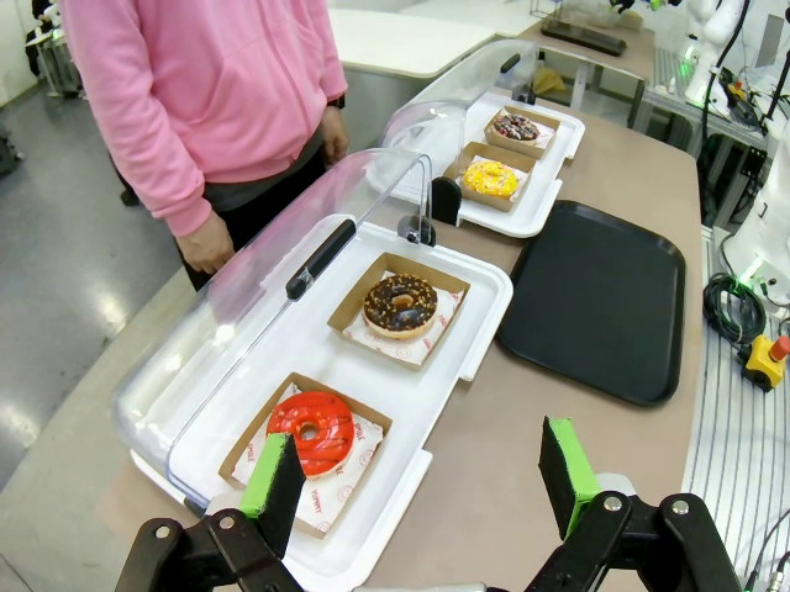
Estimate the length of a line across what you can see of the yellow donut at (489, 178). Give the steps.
True span ≈ 9.2 cm
Edges: (464, 172), (517, 183)
Span in the image = √((517 - 464)² + (183 - 172)²) = 54 px
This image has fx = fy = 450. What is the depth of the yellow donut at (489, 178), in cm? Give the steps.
Depth = focal length · true span / span in the image = 450 · 9.2 / 54 = 76.7 cm
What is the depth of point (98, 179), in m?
2.27
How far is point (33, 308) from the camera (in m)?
1.63
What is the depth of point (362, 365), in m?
0.53
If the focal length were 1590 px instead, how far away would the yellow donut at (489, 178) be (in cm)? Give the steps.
Depth = focal length · true span / span in the image = 1590 · 9.2 / 54 = 270.9 cm
